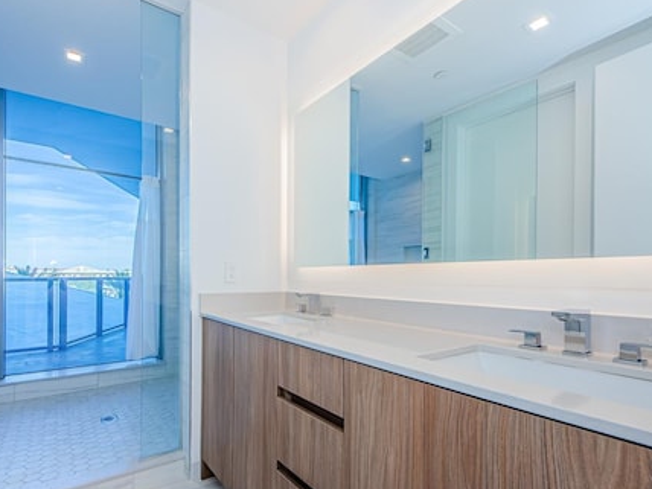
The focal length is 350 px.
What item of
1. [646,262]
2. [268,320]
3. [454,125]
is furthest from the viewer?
[268,320]

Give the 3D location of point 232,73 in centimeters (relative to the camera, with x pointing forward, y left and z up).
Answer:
(210, 56, 98)

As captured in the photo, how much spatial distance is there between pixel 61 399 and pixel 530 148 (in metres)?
3.74

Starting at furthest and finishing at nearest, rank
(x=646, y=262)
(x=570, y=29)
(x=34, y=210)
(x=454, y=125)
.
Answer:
(x=34, y=210) → (x=454, y=125) → (x=570, y=29) → (x=646, y=262)

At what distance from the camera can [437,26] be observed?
1524 mm

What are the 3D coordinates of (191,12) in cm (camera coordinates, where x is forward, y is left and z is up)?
(197, 75, 125)

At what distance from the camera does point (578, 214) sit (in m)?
1.11

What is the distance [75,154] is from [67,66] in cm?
122

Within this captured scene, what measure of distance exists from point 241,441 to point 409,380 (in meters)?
0.97

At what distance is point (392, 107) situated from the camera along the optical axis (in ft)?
5.72

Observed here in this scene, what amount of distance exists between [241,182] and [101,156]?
8.06ft

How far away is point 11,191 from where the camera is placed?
10.0 feet

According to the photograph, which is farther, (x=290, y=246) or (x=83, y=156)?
(x=83, y=156)

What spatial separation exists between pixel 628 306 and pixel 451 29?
1.15 m

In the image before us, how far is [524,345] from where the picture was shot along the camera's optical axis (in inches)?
43.2

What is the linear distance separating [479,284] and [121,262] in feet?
11.6

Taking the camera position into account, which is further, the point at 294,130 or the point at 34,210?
the point at 34,210

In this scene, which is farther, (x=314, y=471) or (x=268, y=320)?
(x=268, y=320)

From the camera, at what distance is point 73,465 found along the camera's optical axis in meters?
1.76

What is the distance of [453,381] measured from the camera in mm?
706

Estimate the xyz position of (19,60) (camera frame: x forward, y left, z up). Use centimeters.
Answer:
(239, 216, 128)

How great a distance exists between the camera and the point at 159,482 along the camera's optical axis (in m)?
1.68

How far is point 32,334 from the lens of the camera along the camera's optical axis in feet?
10.4
